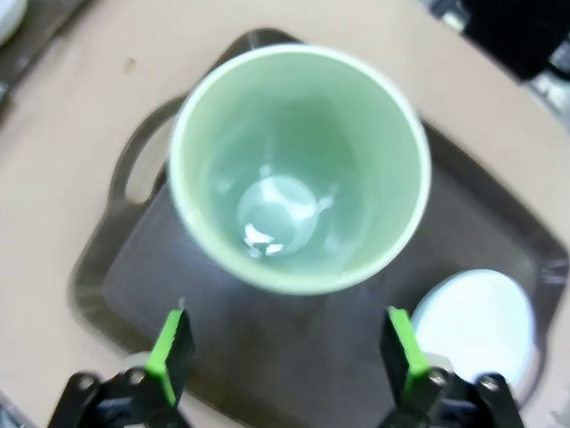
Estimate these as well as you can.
closest to lens, the light blue bowl located at (476, 324) or the surface at (410, 196)	surface at (410, 196)
distance camera to the surface at (480, 313) (inches)	9
camera range gap the surface at (516, 151) over the surface at (316, 75) (inches)	7
the surface at (329, 137) distance from lens (inches)	7
camera range to the surface at (553, 382) (inches)	11
the surface at (282, 37) distance from lens (inches)	10
